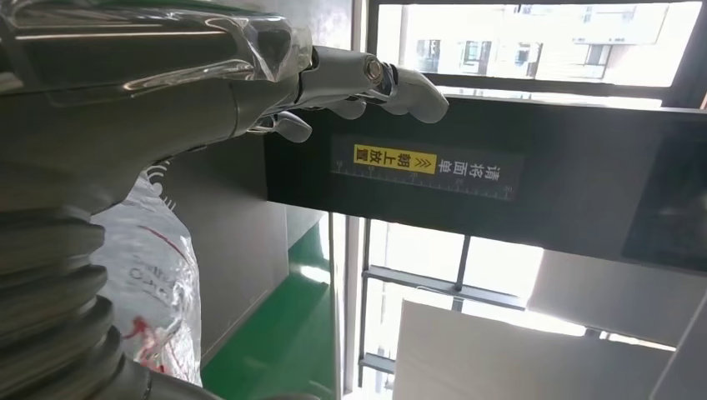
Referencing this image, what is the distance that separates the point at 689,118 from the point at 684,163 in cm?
3.6

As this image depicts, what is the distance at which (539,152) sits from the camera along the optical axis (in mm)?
321

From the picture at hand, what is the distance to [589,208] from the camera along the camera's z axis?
1.054 ft

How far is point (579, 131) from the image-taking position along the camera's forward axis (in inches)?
12.06

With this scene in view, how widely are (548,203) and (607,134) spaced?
0.07 m

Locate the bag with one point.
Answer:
(153, 276)

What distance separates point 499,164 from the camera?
13.20 inches

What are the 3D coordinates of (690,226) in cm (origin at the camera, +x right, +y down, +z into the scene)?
(28.4, 1.9, 30.1)

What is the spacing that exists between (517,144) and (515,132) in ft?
0.04

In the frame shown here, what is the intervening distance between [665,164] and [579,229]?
83mm

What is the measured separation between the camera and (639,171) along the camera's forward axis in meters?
0.30

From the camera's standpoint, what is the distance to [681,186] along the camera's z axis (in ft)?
0.96

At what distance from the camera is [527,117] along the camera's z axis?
0.32 metres

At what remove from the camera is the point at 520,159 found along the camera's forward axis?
32.8 cm

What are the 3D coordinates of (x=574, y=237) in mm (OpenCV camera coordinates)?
(204, 31, 333)
